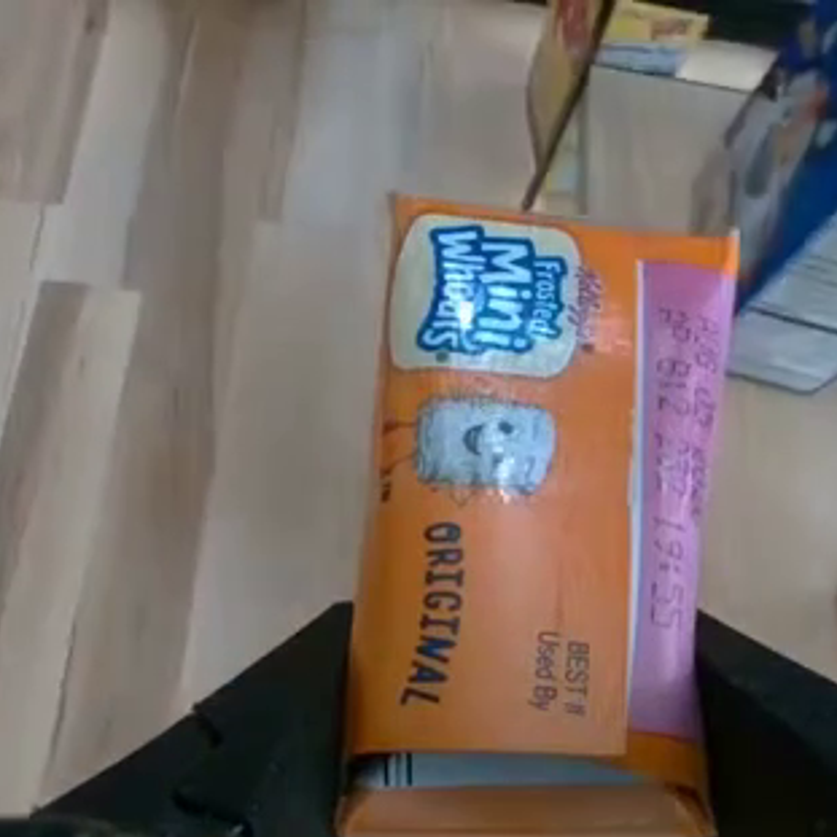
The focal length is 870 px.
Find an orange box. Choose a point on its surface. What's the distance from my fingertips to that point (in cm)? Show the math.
Where the fingertips would meet: at (520, 634), depth ≈ 10.9 cm
Orange box: at (520, 701), depth ≈ 8.0 cm
Forward = object depth - fingertip depth = 8.0 - 10.9 = -2.9 cm
Right of the fingertips ≈ -0.3 cm
Down from the fingertips ≈ 0.1 cm
Total distance = √(forward² + right² + down²) = √((-2.9)² + (-0.3)² + 0.1²) = 2.9 cm
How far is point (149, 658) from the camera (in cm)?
34.3
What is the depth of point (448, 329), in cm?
9.7
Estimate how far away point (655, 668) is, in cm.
8.3
